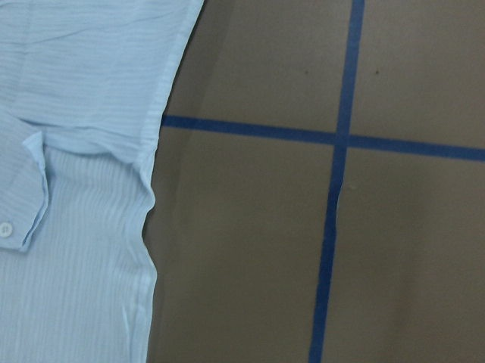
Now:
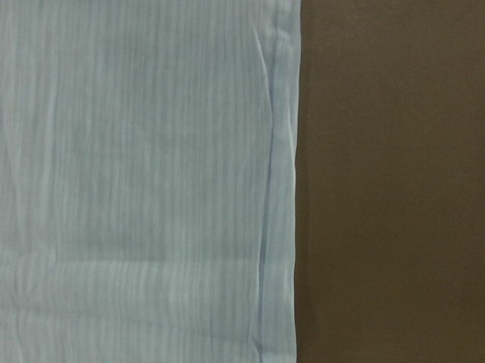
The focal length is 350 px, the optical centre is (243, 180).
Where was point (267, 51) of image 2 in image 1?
[130, 318]
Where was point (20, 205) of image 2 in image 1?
out of view
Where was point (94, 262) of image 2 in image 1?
out of view
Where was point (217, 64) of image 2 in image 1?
[97, 321]
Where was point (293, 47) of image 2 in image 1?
[146, 317]
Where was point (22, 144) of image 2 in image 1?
out of view
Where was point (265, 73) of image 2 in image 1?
[127, 333]
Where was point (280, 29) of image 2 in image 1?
[139, 304]
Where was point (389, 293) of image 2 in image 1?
out of view
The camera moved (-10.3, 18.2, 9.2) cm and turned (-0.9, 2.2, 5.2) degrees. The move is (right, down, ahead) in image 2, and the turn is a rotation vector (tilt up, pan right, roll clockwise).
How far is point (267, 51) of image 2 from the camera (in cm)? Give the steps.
In image 1: (130, 318)
Lens distortion: small
Without the rotation = (130, 318) rotated by (0.9, -2.2, -5.2) degrees = (129, 324)
Disparity in y = 324 - 51 = 273 px
Pixels from centre = 324 - 180 = 144 px
Depth = (focal length * move down - pixels from centre * move ahead) / disparity = (350 * 18.2 - 144 * 9.2) / 273 = (6370 - 1324.8) / 273 = 5045.2 / 273 = 18.5 cm
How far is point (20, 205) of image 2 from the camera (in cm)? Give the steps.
In image 1: out of view, so can't triangulate
Estimated depth: about 19.0 cm
